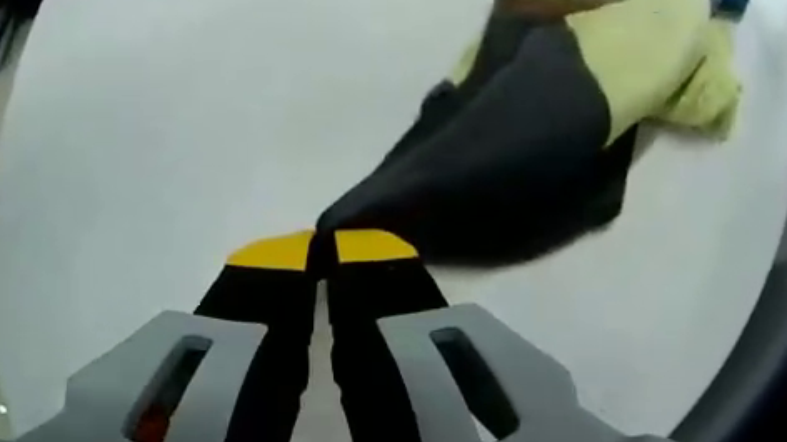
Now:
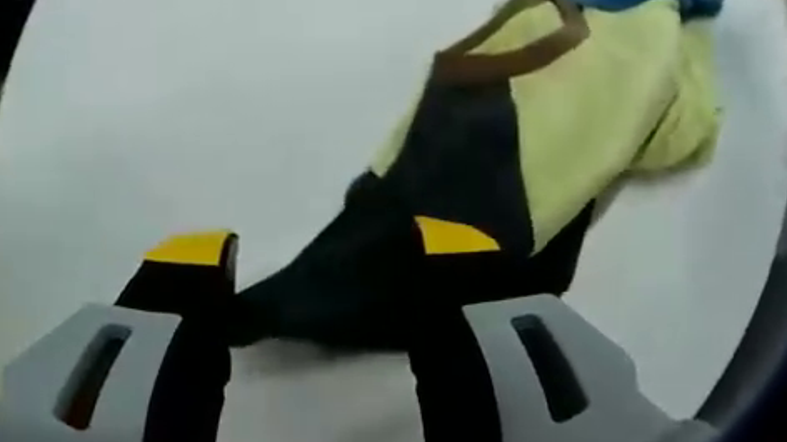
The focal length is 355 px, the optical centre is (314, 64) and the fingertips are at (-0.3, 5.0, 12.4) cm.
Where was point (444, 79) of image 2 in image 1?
[507, 13]
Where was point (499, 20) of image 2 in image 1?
out of view
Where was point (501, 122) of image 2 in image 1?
[561, 46]
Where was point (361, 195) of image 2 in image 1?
[441, 105]
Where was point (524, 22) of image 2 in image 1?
out of view
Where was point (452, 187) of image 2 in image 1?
[513, 98]
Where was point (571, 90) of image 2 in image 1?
[614, 35]
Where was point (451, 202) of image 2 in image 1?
[509, 114]
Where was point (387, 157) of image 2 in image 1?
[461, 69]
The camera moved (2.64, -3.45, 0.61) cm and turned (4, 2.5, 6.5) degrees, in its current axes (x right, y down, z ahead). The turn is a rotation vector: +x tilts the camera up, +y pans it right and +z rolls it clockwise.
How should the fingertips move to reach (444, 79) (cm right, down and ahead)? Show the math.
In image 1: (507, 13)
Lens distortion: too large to triangulate
Depth by eye ≈ 18.6 cm
Right of the camera ≈ 7.1 cm
Down from the camera ≈ 0.8 cm
From the fingertips = (right, down, depth) − fingertips = (7.1, 0.8, 18.6) − (-0.3, 5.0, 12.4) = (7.4, -4.2, 6.2) cm
Between the fingers? no
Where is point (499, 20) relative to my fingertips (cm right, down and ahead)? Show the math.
In image 1: out of view, so can't triangulate
Depth by eye ≈ 21.0 cm
Right of the camera ≈ 12.2 cm
Down from the camera ≈ -2.9 cm
From the fingertips = (right, down, depth) − fingertips = (12.2, -2.9, 21.0) − (-0.3, 5.0, 12.4) = (12.5, -7.9, 8.6) cm
Between the fingers? no
